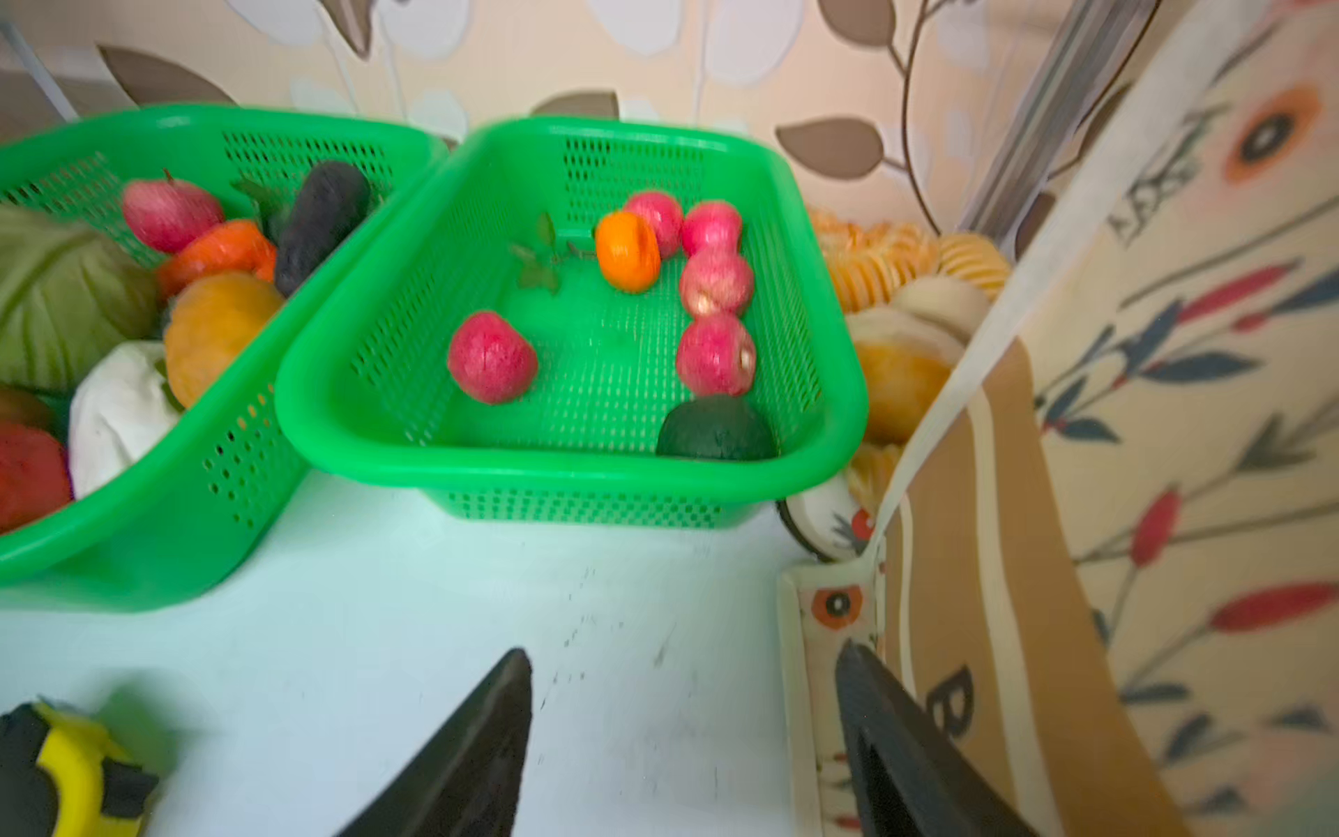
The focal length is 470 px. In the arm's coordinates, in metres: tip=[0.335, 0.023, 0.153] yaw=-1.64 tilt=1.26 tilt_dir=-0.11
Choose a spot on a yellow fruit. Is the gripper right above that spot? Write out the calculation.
Yellow fruit: pixel (225, 309)
Spot straight below the gripper: (649, 797)
Gap right in the picture ≈ -0.233 m
Gap up in the picture ≈ 0.179 m
Picture right, in the arm's axes = (cos(yaw), sin(yaw)) = (cos(-1.64), sin(-1.64)) = (-0.069, -0.998)
Picture up, in the arm's axes = (-sin(yaw), cos(yaw)) = (0.998, -0.069)
Move = gap right × picture right + gap up × picture up = -0.233 × (-0.069, -0.998) + 0.179 × (0.998, -0.069) = (0.195, 0.220) m
New position = tip + move = (0.335, 0.023) + (0.195, 0.220) = (0.530, 0.243) m
Length of the move = √(0.195² + 0.220²) = 0.294 m
Lined up (within 0.02 m)? 0.294 ≥ 0.02, so no
